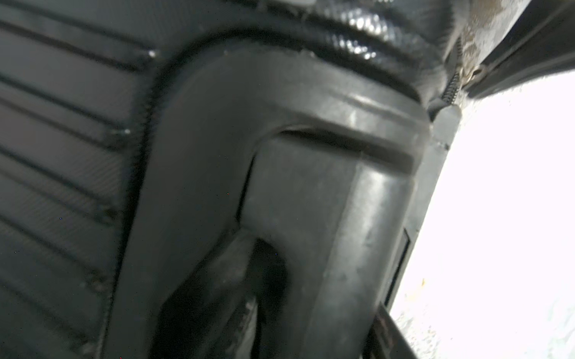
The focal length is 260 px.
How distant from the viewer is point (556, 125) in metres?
0.200

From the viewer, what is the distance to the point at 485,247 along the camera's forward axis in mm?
226

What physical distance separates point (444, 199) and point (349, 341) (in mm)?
221

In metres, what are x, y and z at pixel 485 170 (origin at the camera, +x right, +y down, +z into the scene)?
(0.184, -0.008, 0.220)

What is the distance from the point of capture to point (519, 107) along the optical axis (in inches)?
8.16

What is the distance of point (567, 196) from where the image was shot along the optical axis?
202 mm

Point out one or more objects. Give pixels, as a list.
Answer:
- moulded handle [329, 206]

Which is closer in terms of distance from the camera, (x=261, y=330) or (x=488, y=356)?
(x=261, y=330)

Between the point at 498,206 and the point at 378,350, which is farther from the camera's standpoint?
the point at 498,206

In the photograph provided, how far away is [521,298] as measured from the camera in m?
0.221

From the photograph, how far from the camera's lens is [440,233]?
0.780 feet

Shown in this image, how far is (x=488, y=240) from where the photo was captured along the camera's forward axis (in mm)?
225

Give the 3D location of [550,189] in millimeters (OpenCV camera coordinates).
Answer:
(234, 8, 206)

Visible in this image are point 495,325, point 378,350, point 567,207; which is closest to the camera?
point 378,350

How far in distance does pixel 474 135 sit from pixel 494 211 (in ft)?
0.226

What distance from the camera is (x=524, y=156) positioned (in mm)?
210

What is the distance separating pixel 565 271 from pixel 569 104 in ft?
0.457

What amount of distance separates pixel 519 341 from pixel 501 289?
0.160 feet
